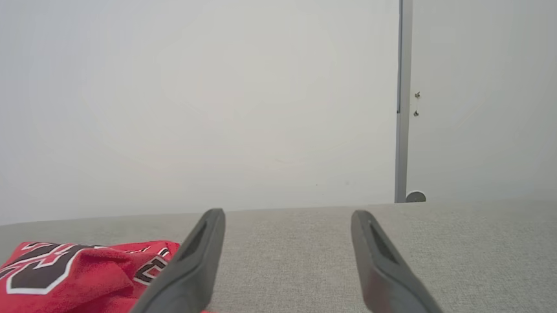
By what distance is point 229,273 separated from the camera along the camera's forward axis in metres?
0.326

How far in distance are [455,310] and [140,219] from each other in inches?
18.01

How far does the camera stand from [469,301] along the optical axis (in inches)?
10.10

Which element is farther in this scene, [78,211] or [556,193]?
[78,211]

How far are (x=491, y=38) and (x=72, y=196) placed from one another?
98.0cm

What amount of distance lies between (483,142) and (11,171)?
110.4 centimetres

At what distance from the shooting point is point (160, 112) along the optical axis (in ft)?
2.235

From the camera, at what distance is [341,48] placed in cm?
59.6

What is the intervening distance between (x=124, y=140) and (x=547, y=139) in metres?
0.905

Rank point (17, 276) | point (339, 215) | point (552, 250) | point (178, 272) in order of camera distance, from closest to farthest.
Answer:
point (178, 272)
point (17, 276)
point (552, 250)
point (339, 215)

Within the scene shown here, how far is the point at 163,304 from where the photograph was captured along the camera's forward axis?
2.68 inches

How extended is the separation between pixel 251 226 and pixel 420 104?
17.98 inches

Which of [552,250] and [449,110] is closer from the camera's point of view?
[552,250]

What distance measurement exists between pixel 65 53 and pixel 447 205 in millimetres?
758

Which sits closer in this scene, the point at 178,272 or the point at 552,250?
the point at 178,272

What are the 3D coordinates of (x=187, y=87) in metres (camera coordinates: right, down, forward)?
(-0.180, -0.136, 0.657)

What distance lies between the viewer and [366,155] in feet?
2.140

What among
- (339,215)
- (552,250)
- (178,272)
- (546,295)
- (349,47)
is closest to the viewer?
(178,272)

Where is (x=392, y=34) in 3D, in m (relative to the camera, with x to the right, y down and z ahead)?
(0.200, -0.213, 0.578)

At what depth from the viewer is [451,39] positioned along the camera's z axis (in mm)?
624

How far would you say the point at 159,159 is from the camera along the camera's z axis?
718 millimetres

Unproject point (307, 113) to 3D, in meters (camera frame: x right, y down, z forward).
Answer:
(0.058, -0.084, 0.641)

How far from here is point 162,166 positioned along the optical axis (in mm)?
722
